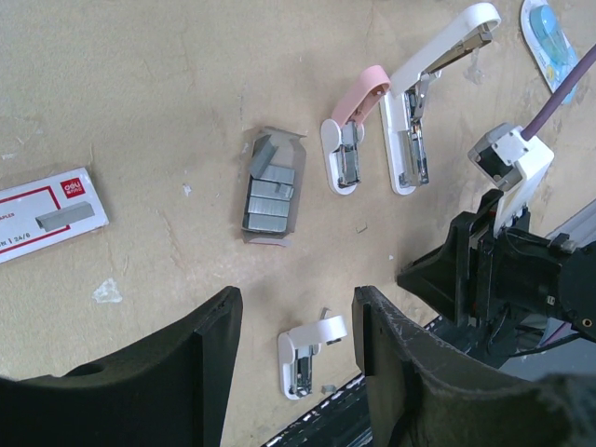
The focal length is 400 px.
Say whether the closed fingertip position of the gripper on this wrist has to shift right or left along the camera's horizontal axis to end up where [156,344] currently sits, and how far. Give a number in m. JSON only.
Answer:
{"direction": "left", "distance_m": 0.033}

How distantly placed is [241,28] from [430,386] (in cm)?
29.6

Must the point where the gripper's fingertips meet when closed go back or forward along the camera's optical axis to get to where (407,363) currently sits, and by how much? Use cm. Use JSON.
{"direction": "back", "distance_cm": 7.2}

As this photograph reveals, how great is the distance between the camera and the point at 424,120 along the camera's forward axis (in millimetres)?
401

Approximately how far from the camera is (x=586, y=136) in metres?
0.587

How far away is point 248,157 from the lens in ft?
1.013

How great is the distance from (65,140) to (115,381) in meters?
0.228

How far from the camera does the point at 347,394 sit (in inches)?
15.11

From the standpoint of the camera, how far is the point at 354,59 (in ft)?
1.147

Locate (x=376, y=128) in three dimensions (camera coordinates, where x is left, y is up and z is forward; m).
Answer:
(-0.074, 0.089, 0.370)

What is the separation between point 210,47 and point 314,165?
11.9 centimetres

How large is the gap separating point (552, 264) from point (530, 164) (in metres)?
0.071

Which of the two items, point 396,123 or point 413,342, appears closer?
point 413,342

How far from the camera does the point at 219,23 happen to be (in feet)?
0.942

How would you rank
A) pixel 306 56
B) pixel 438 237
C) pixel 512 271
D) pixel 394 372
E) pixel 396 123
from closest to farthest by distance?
pixel 394 372 < pixel 512 271 < pixel 306 56 < pixel 396 123 < pixel 438 237

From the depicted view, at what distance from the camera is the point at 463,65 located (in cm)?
42.4

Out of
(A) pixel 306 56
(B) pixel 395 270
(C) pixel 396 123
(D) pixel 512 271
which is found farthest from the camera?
(B) pixel 395 270

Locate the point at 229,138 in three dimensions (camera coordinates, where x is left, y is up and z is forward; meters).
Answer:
(0.050, 0.063, 0.300)

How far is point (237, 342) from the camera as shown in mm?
137

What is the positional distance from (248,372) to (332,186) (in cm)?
17.0

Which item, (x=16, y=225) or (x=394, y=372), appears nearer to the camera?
(x=394, y=372)

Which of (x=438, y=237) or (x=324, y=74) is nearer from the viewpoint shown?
(x=324, y=74)

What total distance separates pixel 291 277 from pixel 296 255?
1.9cm

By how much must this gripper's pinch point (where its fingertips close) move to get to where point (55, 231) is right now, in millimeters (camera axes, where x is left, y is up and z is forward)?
(140, 22, 88)

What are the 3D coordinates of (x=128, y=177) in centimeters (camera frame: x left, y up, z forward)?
(11.0, 3.0, 26.8)

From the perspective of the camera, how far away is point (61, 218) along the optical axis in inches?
9.34

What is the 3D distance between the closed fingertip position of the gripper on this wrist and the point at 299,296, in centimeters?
20.2
